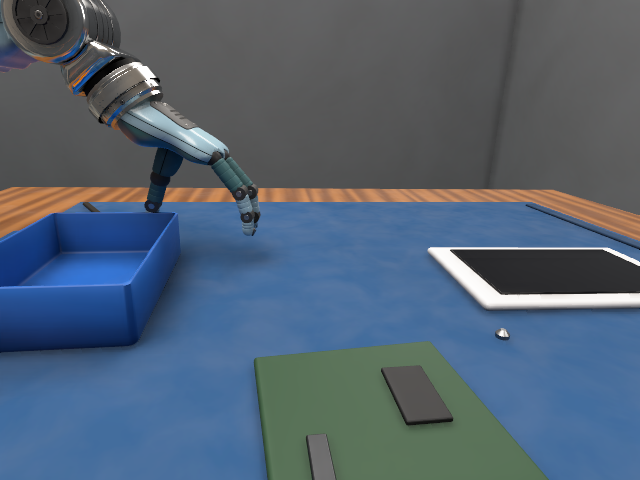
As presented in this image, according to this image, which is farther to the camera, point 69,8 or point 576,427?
point 69,8

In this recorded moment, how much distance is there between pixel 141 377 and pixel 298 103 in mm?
1409

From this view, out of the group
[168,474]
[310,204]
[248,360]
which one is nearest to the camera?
[168,474]

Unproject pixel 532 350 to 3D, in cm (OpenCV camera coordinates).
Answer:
(14.6, 7.6, 28.5)

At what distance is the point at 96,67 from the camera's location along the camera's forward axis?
0.337m

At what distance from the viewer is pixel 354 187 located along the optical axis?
1.658 meters

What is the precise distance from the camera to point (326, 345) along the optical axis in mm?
282

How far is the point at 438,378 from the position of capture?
244 millimetres

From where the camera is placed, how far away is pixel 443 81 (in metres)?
1.580

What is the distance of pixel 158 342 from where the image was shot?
0.913 feet

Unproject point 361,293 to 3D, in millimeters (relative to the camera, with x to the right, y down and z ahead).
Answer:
(36, 47, 362)

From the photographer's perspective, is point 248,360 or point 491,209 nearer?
point 248,360

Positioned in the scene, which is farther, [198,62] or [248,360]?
[198,62]

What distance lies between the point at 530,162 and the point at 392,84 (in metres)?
0.571

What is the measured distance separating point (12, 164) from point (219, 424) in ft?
5.393

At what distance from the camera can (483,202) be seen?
0.734m

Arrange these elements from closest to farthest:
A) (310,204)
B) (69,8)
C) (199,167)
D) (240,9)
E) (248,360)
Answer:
(248,360) → (69,8) → (310,204) → (240,9) → (199,167)

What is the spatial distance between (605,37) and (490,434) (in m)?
1.354

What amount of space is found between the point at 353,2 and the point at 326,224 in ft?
3.941

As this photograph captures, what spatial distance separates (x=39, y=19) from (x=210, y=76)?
3.994ft

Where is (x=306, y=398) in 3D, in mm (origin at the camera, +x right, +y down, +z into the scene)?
(-7, 85, 223)

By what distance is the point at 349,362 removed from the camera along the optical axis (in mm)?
256

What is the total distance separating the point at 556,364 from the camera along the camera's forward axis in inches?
10.64
